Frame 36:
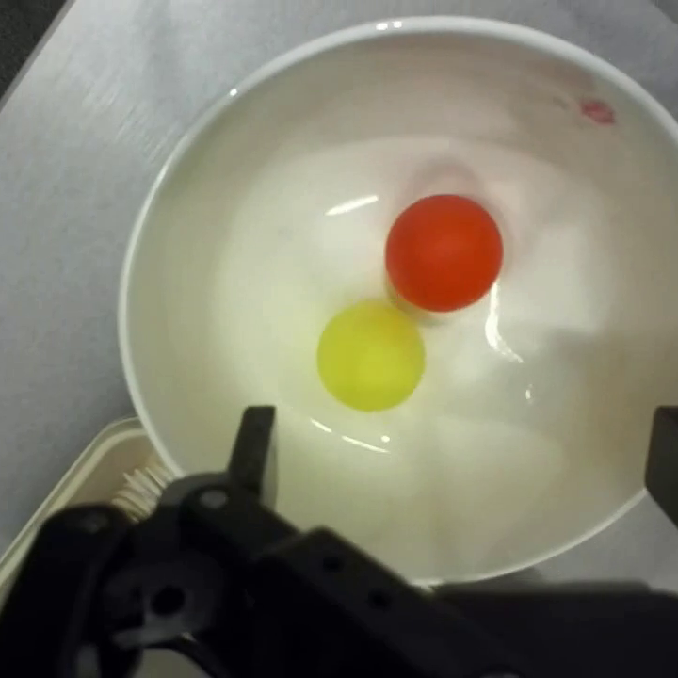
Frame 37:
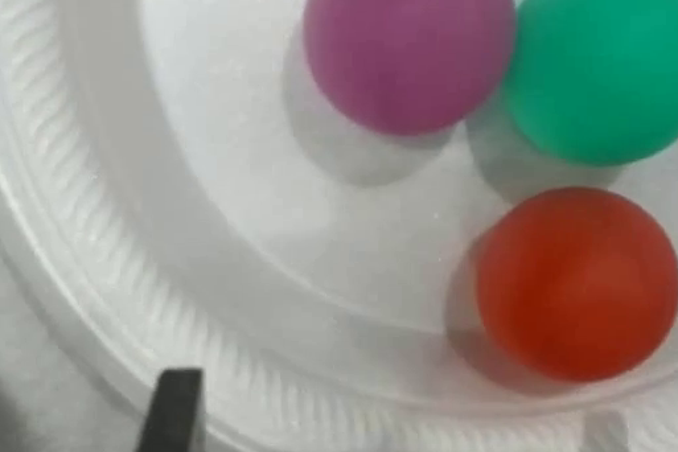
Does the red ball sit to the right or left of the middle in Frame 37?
right
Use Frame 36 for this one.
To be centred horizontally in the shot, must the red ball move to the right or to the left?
left
